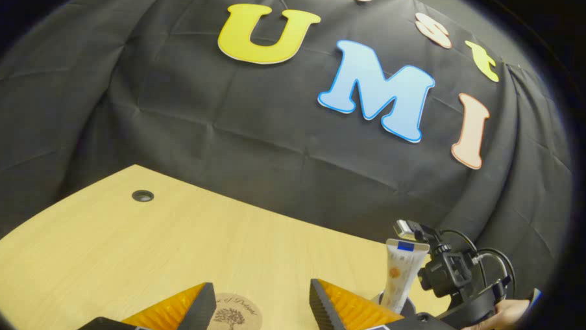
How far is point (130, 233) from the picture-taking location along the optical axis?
1.010 ft

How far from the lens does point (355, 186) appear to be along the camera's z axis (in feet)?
2.527

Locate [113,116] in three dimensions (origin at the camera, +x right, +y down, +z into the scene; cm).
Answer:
(-79.3, -29.3, 66.4)

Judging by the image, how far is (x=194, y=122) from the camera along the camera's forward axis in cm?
70.6

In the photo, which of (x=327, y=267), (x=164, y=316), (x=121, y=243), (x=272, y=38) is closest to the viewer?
(x=164, y=316)

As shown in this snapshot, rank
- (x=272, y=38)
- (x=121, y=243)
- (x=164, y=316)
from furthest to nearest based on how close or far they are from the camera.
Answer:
1. (x=272, y=38)
2. (x=121, y=243)
3. (x=164, y=316)

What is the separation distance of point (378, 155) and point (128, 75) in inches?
44.55

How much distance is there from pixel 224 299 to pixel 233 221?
0.269m

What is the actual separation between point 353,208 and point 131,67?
119.3cm

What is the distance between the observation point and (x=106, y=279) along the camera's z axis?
0.179 m

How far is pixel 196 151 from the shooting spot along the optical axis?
72.6 cm

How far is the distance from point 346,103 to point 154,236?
750 millimetres

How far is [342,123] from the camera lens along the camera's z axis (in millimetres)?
729

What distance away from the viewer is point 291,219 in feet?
2.060

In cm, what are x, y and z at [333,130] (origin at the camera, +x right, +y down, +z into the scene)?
(14.6, -14.1, 73.4)

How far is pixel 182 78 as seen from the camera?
667 millimetres

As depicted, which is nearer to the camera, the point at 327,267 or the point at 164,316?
the point at 164,316

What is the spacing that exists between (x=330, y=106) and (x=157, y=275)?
0.748m

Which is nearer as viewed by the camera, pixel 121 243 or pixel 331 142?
pixel 121 243

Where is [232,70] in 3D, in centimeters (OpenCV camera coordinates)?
(-20.6, -40.6, 67.7)

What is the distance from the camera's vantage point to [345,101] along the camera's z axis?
2.364 feet

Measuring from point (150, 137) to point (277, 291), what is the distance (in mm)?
787
